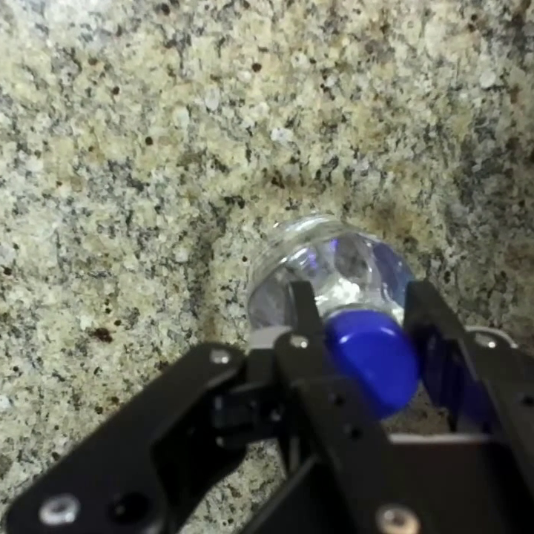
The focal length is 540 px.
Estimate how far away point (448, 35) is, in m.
0.307
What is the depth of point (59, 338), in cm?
32.9
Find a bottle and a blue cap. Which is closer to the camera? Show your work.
Bottle: pixel (320, 251), depth ≈ 19.8 cm
Blue cap: pixel (369, 347), depth ≈ 14.8 cm
Comparison: 14.8 < 19.8
Answer: blue cap
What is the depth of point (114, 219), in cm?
31.8
